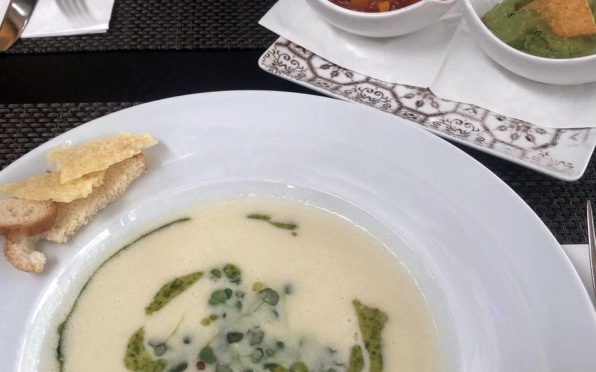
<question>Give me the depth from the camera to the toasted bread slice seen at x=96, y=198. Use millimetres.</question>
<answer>343mm</answer>
